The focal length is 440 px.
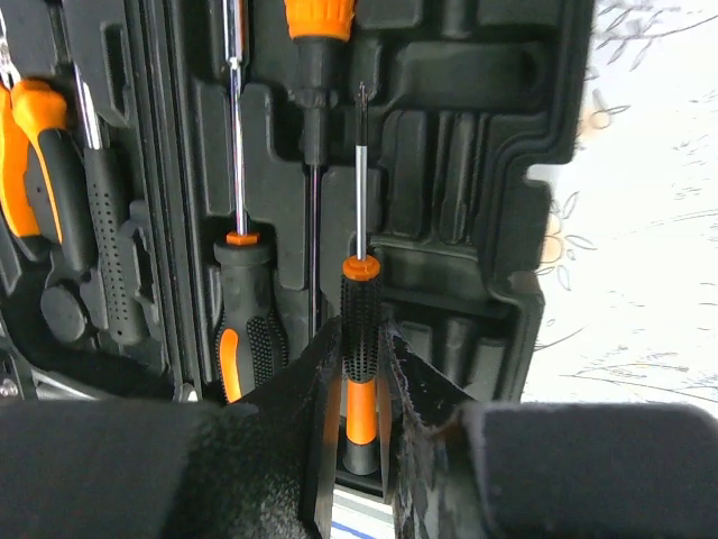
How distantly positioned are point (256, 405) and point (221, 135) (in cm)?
13.2

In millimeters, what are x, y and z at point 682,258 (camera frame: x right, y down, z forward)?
(109, -5, 148)

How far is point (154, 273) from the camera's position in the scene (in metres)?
0.211

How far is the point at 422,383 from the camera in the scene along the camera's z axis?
8.8cm

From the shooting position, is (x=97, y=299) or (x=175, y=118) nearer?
(x=175, y=118)

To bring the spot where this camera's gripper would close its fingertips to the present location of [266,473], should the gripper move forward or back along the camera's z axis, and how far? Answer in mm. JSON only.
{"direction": "back", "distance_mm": 100}

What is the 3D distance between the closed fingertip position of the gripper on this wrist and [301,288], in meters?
0.044

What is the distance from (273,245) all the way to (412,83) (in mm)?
85

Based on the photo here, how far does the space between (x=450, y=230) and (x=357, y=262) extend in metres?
0.036

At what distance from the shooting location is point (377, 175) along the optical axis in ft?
0.505

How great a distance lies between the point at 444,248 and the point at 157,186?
12.3cm

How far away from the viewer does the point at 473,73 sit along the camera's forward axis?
146mm

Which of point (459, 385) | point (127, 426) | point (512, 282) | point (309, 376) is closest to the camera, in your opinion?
point (127, 426)

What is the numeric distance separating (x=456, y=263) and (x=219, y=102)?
0.366 feet

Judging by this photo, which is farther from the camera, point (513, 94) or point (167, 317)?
point (167, 317)

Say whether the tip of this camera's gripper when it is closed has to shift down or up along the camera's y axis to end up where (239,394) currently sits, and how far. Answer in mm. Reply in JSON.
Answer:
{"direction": "down", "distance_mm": 36}

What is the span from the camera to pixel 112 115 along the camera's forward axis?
7.65 inches

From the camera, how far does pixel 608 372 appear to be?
169mm

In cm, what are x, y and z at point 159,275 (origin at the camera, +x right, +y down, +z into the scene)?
(-9.4, 0.1, 20.2)

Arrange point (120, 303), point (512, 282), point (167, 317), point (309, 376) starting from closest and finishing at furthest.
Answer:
point (309, 376), point (512, 282), point (167, 317), point (120, 303)

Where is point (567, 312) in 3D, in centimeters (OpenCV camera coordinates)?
(7.9, 1.5, 16.9)

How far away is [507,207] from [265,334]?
119 mm

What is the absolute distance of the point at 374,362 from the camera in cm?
14.9

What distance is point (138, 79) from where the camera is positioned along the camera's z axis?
17.2 centimetres

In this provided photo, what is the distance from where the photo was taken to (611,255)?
0.514 feet

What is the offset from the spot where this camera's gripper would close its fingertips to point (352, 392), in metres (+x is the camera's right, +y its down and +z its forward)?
(-0.003, 0.023, 0.005)

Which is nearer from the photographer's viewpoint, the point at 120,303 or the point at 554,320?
the point at 554,320
